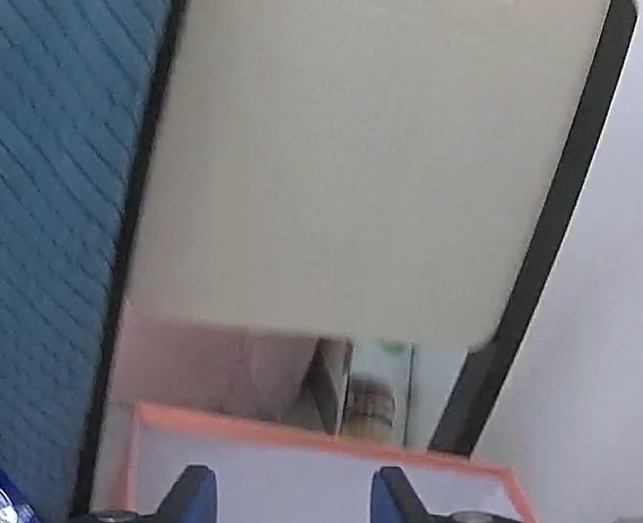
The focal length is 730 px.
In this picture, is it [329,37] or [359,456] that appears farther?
[359,456]

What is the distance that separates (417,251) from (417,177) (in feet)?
0.19

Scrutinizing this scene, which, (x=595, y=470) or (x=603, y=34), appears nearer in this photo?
(x=603, y=34)

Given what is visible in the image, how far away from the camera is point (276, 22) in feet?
1.42

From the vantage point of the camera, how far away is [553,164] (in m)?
0.54

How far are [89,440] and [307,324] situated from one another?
0.581 feet

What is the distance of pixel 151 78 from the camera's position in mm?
403

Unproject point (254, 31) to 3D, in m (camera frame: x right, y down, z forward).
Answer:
(-0.039, -0.139, 0.430)

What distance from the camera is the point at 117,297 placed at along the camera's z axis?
44.8 cm

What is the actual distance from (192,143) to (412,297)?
0.20 m

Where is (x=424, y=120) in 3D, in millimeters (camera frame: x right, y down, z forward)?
(70, -96, 490)

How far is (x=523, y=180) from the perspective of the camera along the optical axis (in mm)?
535

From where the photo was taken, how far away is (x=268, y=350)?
3.753ft

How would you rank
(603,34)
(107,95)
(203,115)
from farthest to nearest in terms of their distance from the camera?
(603,34) > (203,115) > (107,95)

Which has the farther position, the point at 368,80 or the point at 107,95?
the point at 368,80

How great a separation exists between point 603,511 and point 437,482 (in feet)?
0.84

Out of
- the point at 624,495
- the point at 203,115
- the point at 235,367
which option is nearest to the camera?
the point at 203,115

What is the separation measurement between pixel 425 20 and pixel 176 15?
16.3cm

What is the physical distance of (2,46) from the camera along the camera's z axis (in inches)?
13.77

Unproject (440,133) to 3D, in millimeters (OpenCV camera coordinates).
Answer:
(81, -88, 498)

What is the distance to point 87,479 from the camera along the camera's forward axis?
0.50 m

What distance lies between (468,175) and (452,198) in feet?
0.07

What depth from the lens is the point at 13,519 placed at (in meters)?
0.45
